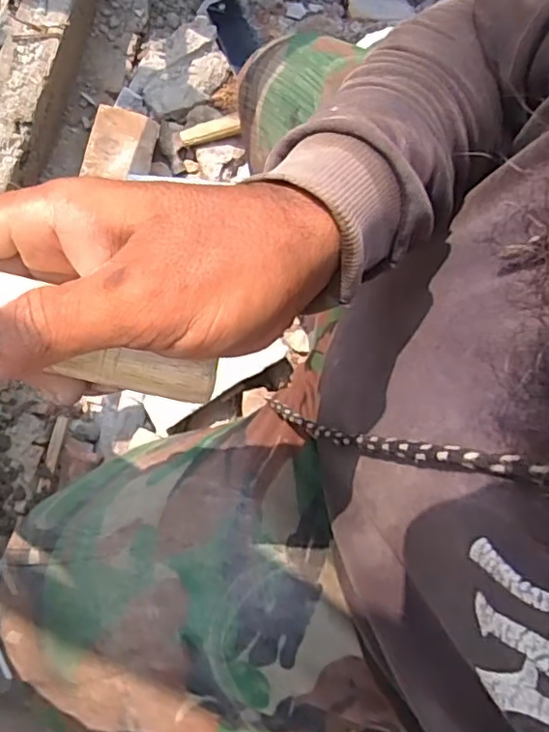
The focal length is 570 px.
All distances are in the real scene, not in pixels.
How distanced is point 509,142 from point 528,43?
61mm

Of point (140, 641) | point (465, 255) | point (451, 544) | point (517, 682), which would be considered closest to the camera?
point (517, 682)

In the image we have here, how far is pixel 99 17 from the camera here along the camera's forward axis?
90.7cm

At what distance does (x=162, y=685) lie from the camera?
40.0 centimetres

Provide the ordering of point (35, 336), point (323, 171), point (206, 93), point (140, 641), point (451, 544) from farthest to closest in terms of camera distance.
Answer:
point (206, 93) → point (140, 641) → point (451, 544) → point (323, 171) → point (35, 336)

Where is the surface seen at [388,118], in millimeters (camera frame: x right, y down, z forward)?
(53, -115, 259)

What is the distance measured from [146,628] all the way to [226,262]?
288 millimetres

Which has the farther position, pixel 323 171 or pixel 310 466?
pixel 310 466

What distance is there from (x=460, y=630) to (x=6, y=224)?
22.8 centimetres

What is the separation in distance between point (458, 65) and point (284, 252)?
181 millimetres

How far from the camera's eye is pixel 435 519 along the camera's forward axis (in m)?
0.29

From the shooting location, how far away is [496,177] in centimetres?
31.1

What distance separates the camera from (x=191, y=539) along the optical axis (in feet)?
1.37

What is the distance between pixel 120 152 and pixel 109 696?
2.290ft

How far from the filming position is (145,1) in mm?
965

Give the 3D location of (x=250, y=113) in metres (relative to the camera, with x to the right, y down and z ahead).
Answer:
(-0.021, -0.258, 0.548)

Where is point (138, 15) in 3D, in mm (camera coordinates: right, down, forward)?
(-250, -666, 945)

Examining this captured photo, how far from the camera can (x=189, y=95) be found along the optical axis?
0.93 metres

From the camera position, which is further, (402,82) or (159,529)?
(159,529)

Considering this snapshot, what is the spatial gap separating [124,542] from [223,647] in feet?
0.27

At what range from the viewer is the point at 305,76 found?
51.6 centimetres

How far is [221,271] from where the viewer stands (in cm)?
18.3

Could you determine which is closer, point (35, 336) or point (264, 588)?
point (35, 336)
